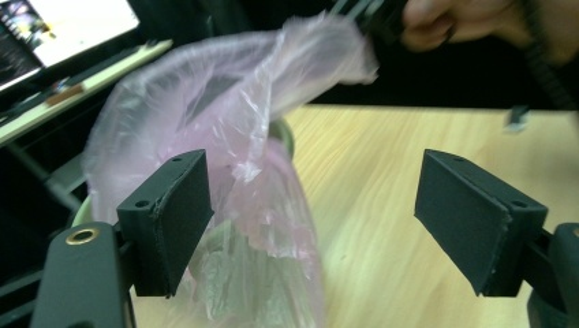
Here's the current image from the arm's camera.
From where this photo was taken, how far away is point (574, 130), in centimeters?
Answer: 41.5
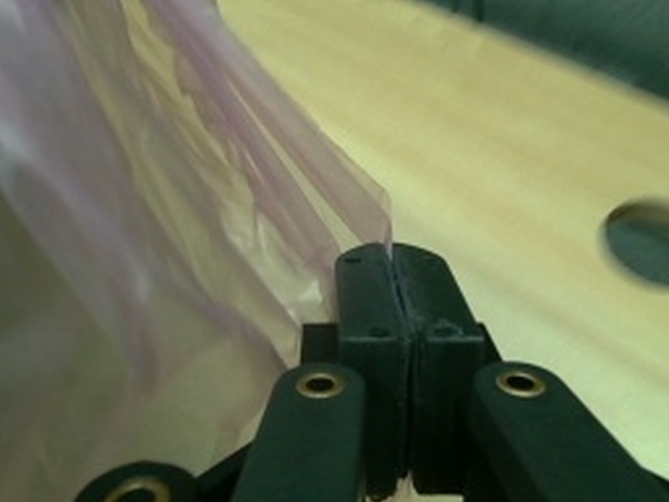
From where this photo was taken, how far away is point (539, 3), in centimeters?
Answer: 138.2
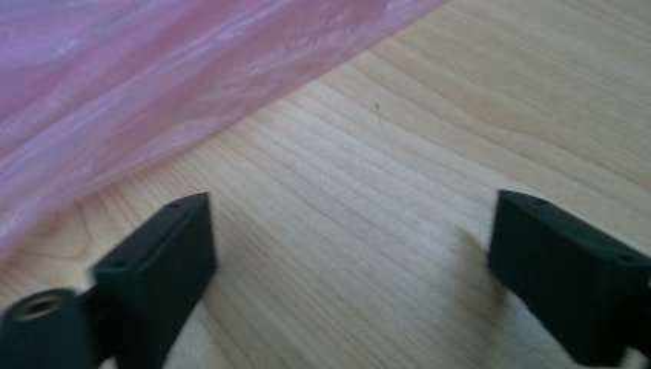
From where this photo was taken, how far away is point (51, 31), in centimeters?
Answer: 14.5
